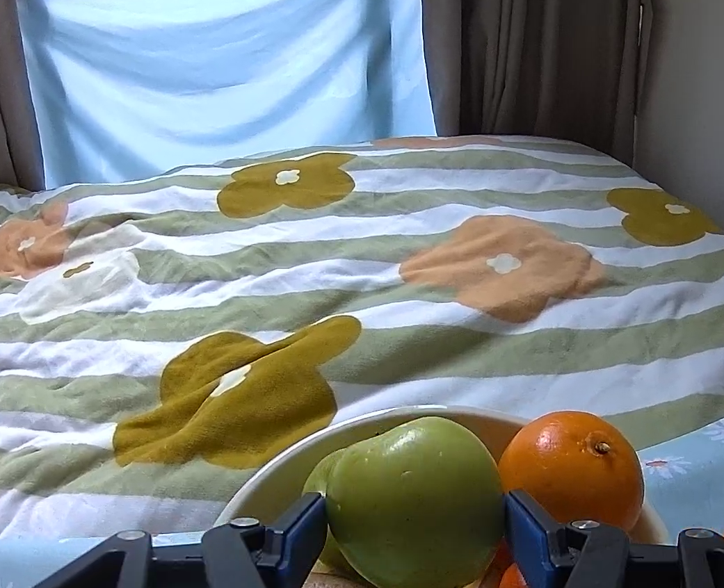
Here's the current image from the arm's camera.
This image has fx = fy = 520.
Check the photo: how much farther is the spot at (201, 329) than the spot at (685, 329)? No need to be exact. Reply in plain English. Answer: The spot at (201, 329) is farther from the camera than the spot at (685, 329) by 0.10 m.
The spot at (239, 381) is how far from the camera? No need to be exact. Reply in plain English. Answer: The camera sees the spot at (239, 381) at a depth of 0.55 m.
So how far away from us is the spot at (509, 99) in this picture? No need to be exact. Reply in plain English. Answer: The estimated depth of the spot at (509, 99) from the camera is 1.27 m.
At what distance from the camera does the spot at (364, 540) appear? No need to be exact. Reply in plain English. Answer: The distance between the lens and the spot at (364, 540) is 0.13 m.
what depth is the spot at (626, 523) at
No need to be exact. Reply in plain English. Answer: The range from the camera to the spot at (626, 523) is 0.16 m.
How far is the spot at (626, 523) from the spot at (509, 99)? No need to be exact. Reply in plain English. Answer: The actual distance between the spot at (626, 523) and the spot at (509, 99) is close to 1.29 m.
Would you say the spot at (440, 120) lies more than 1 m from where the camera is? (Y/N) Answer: Y
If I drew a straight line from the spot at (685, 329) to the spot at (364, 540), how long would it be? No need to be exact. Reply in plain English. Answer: The 3D distance between the spot at (685, 329) and the spot at (364, 540) comes to 0.61 m.
